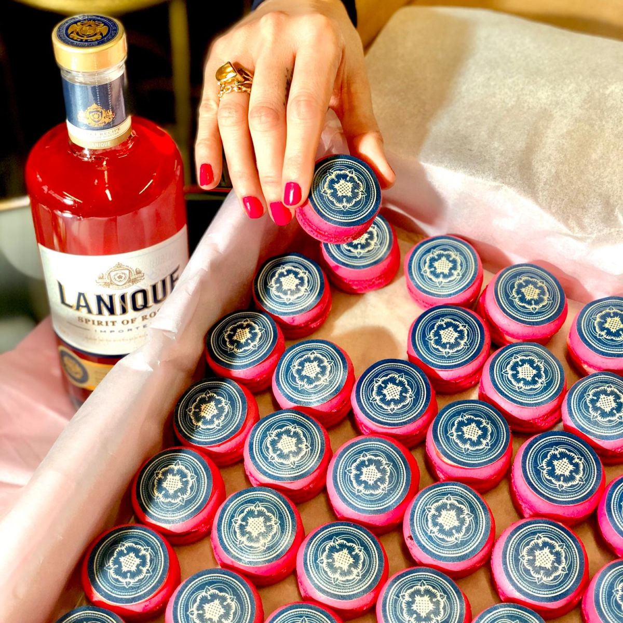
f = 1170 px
- i need the depth for the spot at pixel (564, 44)
I need it in mm. A rough figure will do. Return JSON.
- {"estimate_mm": 766}
- Measure how far the macaron shell near (142, 605) and the white bottle label near (111, 294) are from each other. I need it in mm. A rough figure will do. Return JSON.
- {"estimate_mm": 169}
- Depth to the macaron shell near (142, 605), please. I need it in mm. A rough figure will do. Return JSON.
- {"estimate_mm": 569}
- What's the 3D distance the gold bottle cap near (89, 43) to the pink macaron near (541, 567), in mm? A rough figure will do. Return JSON.
- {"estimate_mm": 337}
